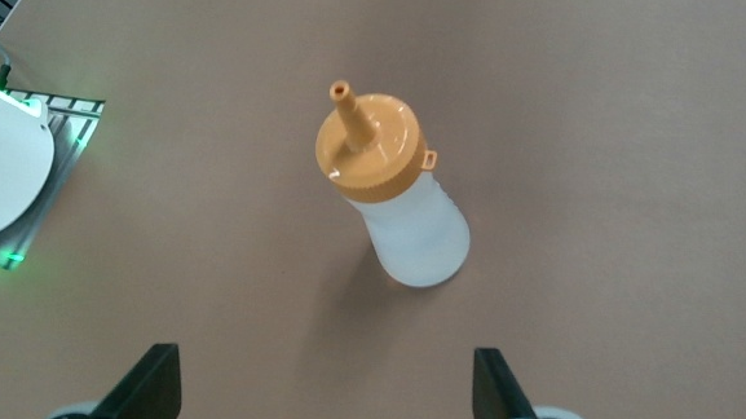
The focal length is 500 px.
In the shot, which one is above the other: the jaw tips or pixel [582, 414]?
the jaw tips
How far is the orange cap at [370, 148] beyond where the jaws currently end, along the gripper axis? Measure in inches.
roughly 3.7 inches
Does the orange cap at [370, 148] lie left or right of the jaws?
right
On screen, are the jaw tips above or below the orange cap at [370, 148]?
below
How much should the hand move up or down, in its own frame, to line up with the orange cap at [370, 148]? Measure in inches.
2.5 inches up
